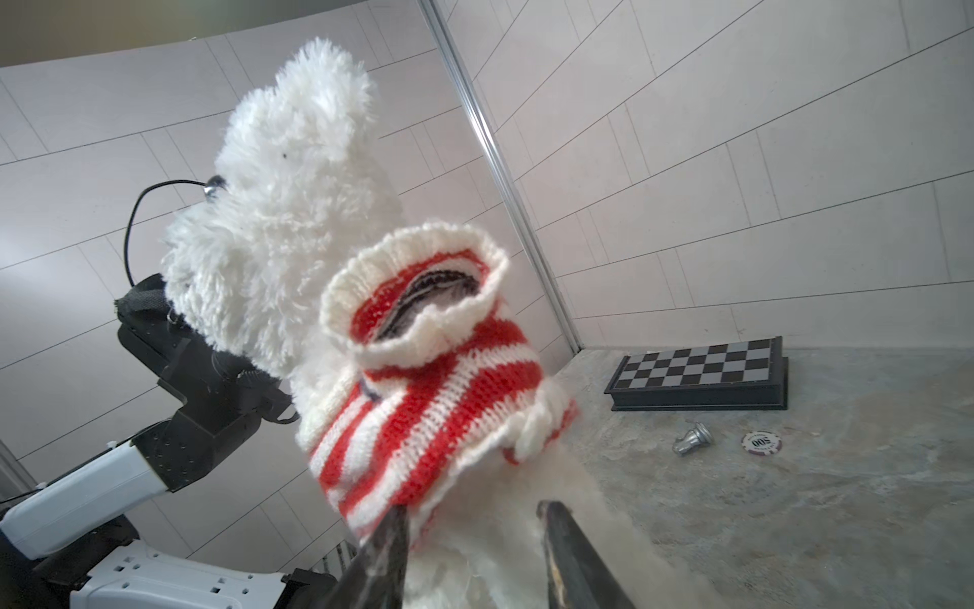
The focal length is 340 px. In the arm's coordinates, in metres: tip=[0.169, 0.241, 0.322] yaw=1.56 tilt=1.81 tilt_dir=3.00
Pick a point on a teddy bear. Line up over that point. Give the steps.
Teddy bear: pixel (360, 303)
Where the gripper would land: (465, 524)
Offset right in the picture ≈ -0.001 m
Offset up in the picture ≈ 0.016 m
Picture right, in the arm's axes = (cos(yaw), sin(yaw)) = (cos(1.56), sin(1.56)) = (0.011, 1.000)
Picture up, in the arm's axes = (-sin(yaw), cos(yaw)) = (-1.000, 0.011)
Move = offset right × picture right + offset up × picture up = -0.001 × (0.011, 1.000) + 0.016 × (-1.000, 0.011) = (-0.016, -0.001) m
Goal = tip + move = (0.169, 0.241) + (-0.016, -0.001) = (0.153, 0.240) m
Distance to move = √((-0.016)² + (-0.001)²) = 0.016 m
Lined up to begin with (within 0.02 m)? 0.016 < 0.02, so yes
